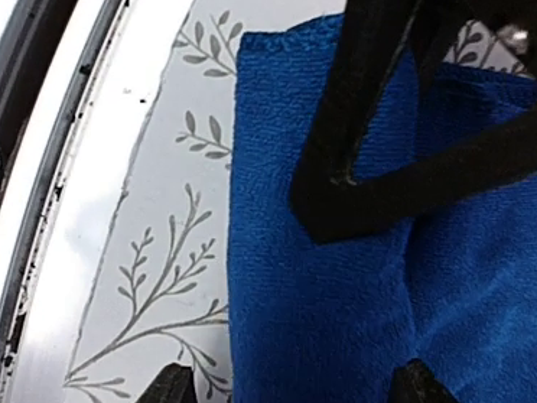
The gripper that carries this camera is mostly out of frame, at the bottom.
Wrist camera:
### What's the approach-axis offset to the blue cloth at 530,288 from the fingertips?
4.1 cm.

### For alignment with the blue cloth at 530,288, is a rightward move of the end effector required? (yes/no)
Yes.

